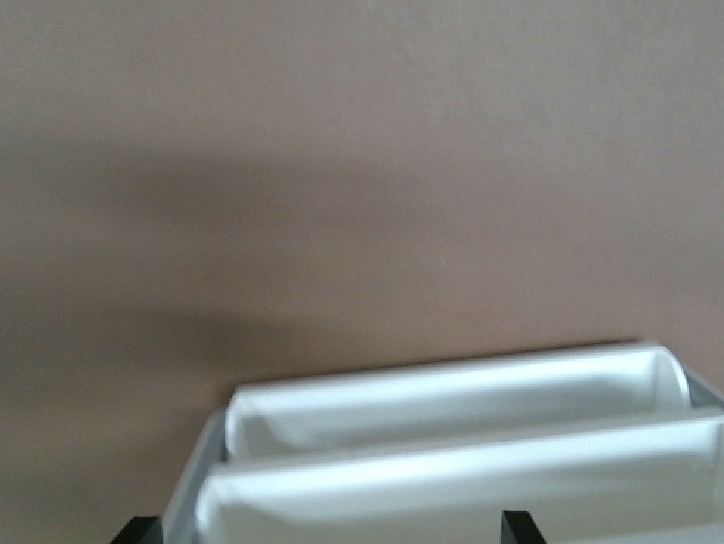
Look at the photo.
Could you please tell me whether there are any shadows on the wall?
Yes, there are soft shadows on the wall.
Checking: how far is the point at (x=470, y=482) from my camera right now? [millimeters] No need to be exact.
268
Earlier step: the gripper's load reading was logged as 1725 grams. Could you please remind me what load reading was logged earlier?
1725 grams
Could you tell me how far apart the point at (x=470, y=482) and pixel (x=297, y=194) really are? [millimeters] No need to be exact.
172
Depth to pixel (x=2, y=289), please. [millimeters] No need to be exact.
318
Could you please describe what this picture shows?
A slightly blurry view shows white, open, bin-like compartments in a grey frame against a plain brownish wall, with two dark gripper tips at the bottom edge.
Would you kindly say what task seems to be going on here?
The gripper seems to be positioned near the white compartments, but the exact task isn't clear.
